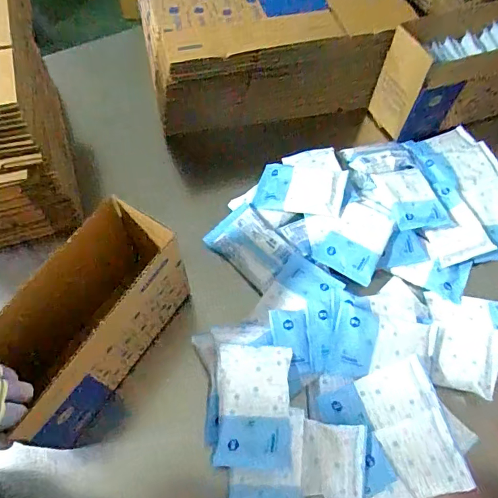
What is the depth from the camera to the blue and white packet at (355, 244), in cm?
63.7
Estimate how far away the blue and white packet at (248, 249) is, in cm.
64.5
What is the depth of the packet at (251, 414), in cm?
50.6
